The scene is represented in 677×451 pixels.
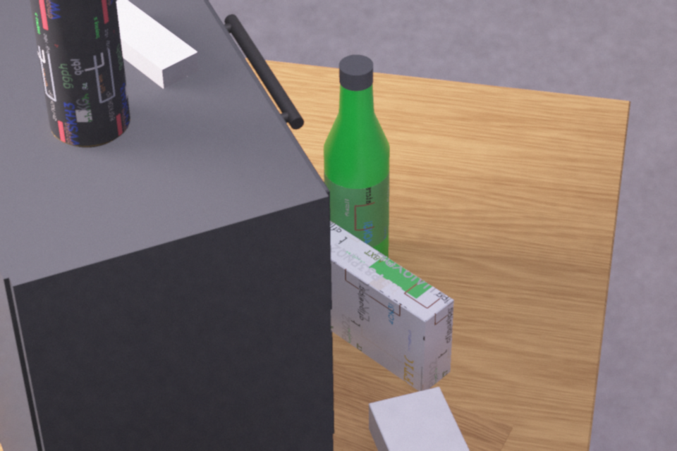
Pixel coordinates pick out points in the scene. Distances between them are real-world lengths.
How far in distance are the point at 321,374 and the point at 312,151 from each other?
596 millimetres

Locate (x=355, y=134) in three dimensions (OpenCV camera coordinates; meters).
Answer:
(0.015, -0.080, 1.510)

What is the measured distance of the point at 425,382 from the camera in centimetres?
150.0

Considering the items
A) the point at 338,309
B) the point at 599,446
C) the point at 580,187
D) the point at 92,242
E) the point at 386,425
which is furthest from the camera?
the point at 599,446

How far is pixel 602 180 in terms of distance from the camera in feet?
5.64

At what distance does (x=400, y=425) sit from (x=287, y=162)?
0.40 metres

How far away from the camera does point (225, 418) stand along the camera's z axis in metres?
1.18

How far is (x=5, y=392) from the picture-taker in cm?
126.0

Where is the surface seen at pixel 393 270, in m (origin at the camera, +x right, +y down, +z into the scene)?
(0.048, 0.039, 1.492)

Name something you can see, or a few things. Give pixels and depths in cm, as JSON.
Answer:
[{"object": "box", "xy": [389, 312], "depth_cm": 147.8}, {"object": "block", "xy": [154, 47], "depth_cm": 117.3}]

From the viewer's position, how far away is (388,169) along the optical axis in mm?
1549

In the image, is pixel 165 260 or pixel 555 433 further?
pixel 555 433

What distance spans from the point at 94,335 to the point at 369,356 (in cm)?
49.8

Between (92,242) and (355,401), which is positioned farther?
(355,401)

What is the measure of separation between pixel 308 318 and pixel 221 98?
16.0 cm

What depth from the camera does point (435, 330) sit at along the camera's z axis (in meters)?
1.47

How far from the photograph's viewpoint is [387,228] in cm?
159.7

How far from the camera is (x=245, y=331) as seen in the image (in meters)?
1.13
